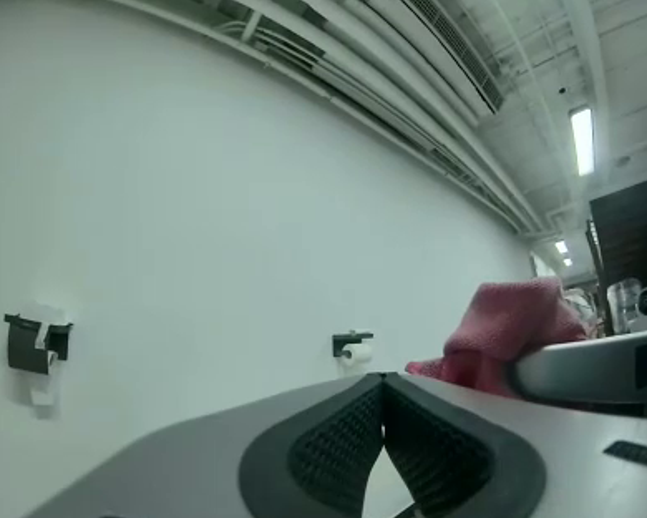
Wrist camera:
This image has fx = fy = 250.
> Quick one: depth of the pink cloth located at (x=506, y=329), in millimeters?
95 millimeters
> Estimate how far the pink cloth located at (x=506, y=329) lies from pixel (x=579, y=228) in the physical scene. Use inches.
213.7 inches
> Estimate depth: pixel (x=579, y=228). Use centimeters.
308.2 centimeters
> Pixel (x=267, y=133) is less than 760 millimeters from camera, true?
No
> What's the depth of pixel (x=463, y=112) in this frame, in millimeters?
1472 millimeters
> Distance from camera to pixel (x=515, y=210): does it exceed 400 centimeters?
No
